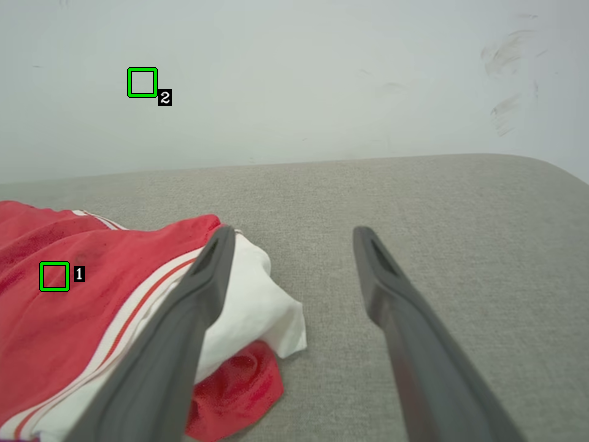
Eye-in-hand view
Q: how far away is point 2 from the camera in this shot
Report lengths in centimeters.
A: 53.8 centimetres
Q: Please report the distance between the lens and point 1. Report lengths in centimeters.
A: 19.9 centimetres
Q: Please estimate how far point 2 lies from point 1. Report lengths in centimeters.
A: 46.3 centimetres
